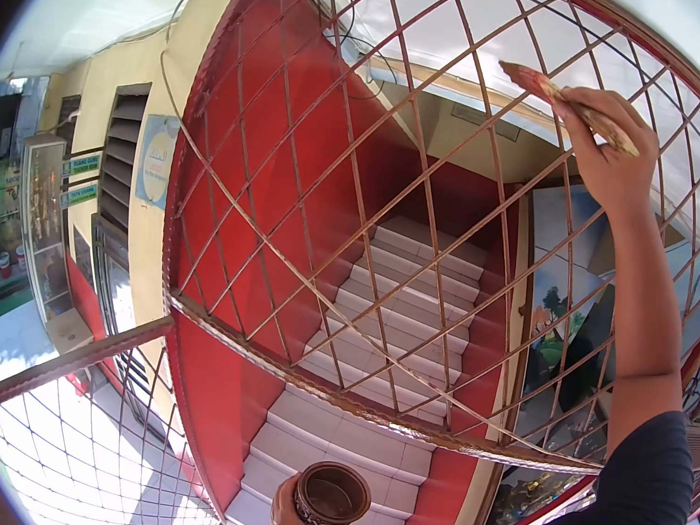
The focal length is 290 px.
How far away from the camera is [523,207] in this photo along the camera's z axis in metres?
2.356

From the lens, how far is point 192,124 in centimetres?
53.1

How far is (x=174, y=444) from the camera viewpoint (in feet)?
3.834

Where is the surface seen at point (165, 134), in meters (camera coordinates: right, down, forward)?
(-0.513, -0.338, 0.602)

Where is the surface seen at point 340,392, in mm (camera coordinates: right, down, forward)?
(-25, 273, 561)

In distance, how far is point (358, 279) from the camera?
122.14 inches

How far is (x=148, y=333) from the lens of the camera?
561 millimetres

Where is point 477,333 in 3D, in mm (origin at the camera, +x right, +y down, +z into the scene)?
(1306, 746, 2694)

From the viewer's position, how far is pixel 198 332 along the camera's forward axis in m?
1.025

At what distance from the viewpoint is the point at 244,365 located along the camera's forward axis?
1.288m

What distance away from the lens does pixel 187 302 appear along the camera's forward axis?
65.6 centimetres

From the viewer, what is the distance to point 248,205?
0.529 meters
